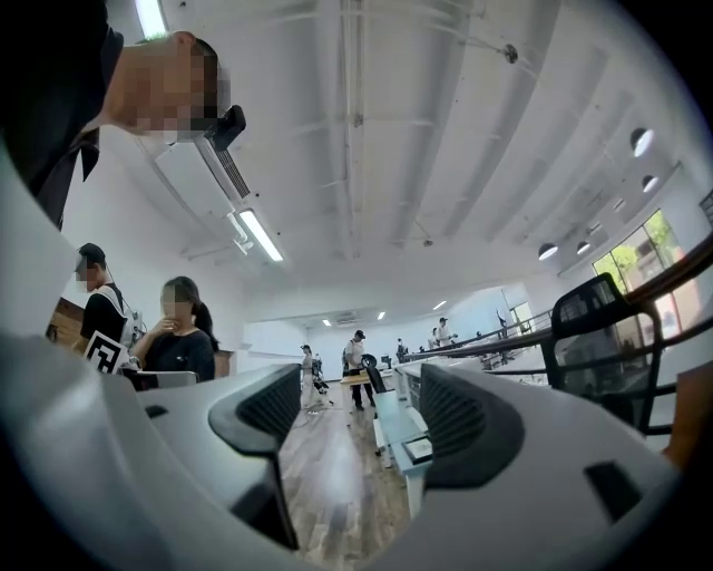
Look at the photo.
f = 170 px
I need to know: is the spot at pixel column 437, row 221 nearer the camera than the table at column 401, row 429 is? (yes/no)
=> No.
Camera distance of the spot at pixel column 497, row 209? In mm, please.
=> ~3217 mm.
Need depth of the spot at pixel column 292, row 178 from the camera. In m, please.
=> ~2.085 m.
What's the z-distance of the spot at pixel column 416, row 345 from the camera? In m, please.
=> ~5.136 m.
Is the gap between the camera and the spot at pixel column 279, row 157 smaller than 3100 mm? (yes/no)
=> Yes.
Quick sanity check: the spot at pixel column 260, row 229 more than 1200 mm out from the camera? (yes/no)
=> Yes.
